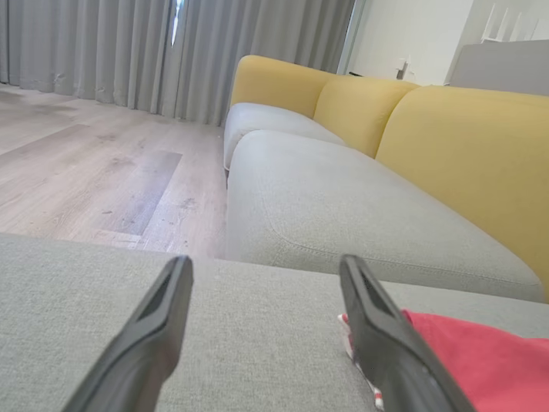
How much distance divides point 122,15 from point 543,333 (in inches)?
144.13

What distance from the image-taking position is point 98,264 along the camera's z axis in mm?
340

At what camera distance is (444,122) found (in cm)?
123.8

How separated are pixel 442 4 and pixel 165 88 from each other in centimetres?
234.8

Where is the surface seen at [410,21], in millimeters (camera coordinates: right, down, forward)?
(792, -1076, 2288)

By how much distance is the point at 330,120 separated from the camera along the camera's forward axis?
92.81 inches

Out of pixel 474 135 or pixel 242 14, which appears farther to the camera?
pixel 242 14

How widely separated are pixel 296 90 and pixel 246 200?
6.720ft

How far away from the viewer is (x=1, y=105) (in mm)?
2429

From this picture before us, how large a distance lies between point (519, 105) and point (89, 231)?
4.095 feet

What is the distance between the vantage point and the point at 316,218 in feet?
2.160

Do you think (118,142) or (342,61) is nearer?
(118,142)

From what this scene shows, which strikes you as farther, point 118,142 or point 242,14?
point 242,14

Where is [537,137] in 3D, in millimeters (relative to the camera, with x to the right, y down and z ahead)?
(589, -153, 862)

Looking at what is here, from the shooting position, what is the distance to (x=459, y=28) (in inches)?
70.26

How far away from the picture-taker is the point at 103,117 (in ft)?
9.244

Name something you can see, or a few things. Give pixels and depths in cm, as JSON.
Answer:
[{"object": "yellow backrest", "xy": [541, 175], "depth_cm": 81.6}]

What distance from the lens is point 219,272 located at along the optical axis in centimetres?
38.1
